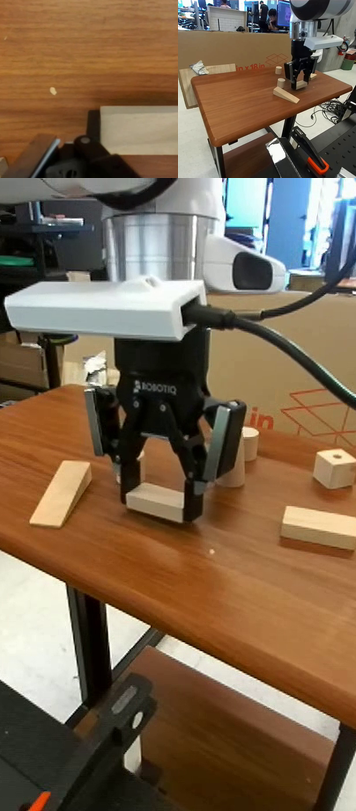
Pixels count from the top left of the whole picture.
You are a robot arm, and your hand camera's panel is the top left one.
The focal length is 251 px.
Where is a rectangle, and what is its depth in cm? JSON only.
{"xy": [149, 130], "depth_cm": 15.7}
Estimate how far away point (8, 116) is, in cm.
18.5
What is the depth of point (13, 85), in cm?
18.0
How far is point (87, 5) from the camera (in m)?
0.16
